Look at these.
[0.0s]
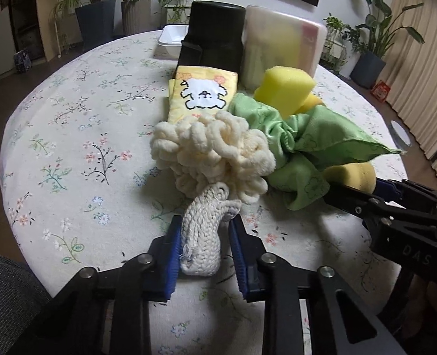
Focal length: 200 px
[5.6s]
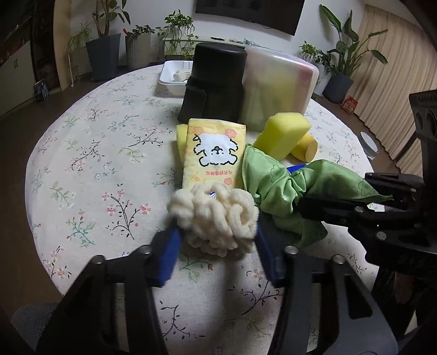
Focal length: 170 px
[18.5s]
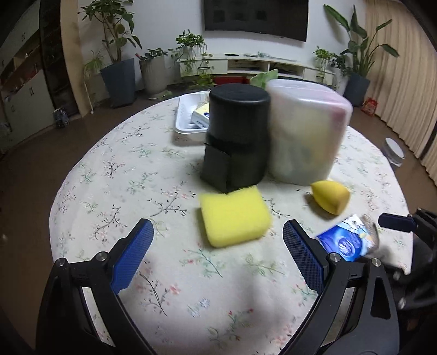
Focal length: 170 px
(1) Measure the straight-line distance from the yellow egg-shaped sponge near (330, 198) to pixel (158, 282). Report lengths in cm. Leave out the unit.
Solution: 21.1
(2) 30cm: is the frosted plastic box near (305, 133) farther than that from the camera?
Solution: nope
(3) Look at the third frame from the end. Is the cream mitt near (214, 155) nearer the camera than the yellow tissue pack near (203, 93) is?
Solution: yep
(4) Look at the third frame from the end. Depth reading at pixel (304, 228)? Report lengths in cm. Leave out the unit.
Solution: 14.1
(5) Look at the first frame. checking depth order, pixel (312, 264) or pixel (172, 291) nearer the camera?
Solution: pixel (172, 291)
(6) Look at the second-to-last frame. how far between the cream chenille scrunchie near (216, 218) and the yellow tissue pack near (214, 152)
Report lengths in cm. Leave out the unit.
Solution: 6.0
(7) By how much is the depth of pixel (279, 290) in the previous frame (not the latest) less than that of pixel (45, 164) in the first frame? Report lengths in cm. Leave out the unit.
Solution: 2.1
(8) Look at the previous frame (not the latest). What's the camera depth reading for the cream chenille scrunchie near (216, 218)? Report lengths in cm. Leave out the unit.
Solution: 9.9
